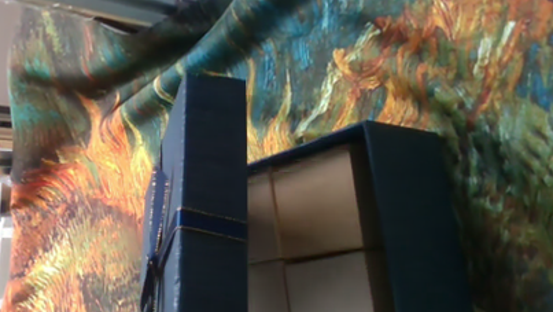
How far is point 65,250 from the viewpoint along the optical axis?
0.681 m

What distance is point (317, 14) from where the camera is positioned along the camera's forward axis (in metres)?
0.448

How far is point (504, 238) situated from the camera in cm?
34.6

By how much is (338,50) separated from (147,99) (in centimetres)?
20.5

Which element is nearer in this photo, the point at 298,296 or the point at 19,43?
the point at 298,296

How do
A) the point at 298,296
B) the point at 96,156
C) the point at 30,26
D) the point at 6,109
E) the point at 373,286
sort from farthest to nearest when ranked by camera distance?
the point at 6,109 > the point at 96,156 > the point at 30,26 > the point at 298,296 > the point at 373,286

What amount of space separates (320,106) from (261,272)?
0.127 metres

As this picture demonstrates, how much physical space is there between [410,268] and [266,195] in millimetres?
105

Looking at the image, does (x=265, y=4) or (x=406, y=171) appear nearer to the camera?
(x=406, y=171)

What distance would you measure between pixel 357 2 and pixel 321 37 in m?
0.033

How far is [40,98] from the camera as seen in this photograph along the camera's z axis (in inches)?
25.17

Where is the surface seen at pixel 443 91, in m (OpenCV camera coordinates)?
(0.095, -0.037, 0.368)

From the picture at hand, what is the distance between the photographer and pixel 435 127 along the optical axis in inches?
14.99

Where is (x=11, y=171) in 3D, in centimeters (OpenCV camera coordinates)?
(-29.7, 1.7, 67.3)

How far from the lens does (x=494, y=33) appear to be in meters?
0.361

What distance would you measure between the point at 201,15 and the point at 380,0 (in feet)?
0.499

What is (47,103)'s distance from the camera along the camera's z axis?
645mm

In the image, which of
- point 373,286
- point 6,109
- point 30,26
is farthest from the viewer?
point 6,109

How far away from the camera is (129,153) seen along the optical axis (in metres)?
0.607

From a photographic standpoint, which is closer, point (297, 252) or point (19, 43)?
point (297, 252)

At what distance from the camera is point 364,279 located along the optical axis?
0.333 metres

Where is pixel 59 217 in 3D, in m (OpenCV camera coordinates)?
(-0.249, 0.071, 0.692)

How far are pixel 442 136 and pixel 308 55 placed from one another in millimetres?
121
